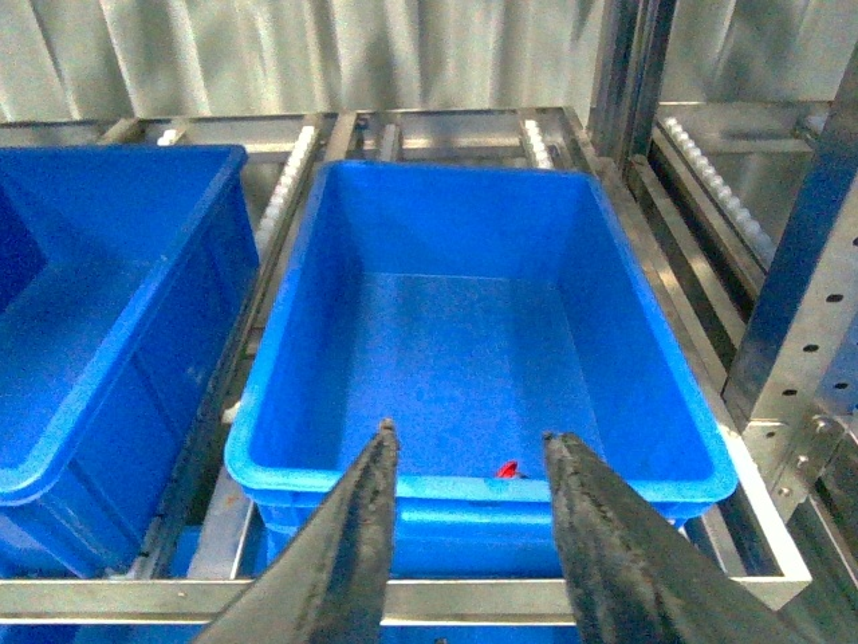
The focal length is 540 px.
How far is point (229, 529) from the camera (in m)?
0.454
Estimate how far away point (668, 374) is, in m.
0.422
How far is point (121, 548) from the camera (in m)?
0.422
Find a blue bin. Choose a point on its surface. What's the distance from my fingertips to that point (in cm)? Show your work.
Where the fingertips would meet: at (470, 447), depth: about 10.0 cm
Blue bin: at (475, 307), depth: about 71.9 cm
Ahead = object depth - fingertip depth = 71.9 - 10.0 = 61.9 cm
Right of the fingertips: about 5.5 cm
Down from the fingertips: about -4.9 cm
Distance = sqrt(ahead^2 + right^2 + down^2) = sqrt(61.9^2 + 5.5^2 + (-4.9)^2) = 62.3 cm
